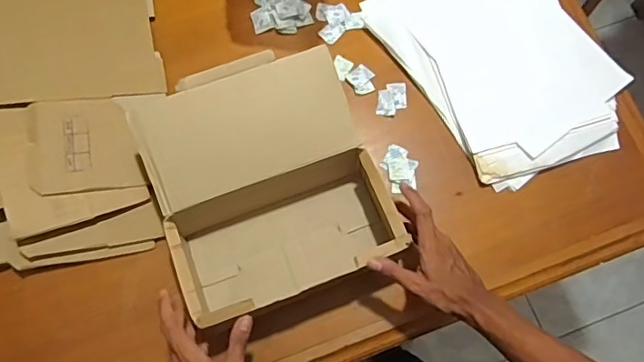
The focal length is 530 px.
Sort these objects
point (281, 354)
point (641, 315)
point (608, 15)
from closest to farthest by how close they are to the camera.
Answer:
point (281, 354) → point (641, 315) → point (608, 15)

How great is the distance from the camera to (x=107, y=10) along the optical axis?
2.639 feet

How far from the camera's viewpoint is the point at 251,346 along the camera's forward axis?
712 mm

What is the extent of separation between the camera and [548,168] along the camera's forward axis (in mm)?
766

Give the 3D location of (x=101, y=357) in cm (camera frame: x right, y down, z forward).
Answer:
(-29.6, 23.8, 71.3)

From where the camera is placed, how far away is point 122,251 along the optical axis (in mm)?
745

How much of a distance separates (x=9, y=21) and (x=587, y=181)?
2.821 feet

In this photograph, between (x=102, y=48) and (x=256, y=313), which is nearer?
(x=256, y=313)

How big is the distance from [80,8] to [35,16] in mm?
63

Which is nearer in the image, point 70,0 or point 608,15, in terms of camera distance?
point 70,0

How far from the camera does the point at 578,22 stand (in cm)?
81.9

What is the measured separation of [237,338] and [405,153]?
1.172 feet

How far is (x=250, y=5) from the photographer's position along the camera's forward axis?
0.837m

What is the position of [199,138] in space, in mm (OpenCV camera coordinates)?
(-154, -53, 667)

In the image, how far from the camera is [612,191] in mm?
771

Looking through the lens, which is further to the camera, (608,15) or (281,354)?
(608,15)

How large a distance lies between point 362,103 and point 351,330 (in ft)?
1.089

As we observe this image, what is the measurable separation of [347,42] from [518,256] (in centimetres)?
40.9

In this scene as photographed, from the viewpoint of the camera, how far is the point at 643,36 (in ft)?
5.442

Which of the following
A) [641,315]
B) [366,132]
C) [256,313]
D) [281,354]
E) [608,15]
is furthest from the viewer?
[608,15]

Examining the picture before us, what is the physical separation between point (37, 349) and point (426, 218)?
0.541 m

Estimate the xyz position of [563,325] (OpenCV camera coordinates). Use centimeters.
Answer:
(66.9, 39.9, 146.9)

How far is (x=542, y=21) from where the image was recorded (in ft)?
2.743
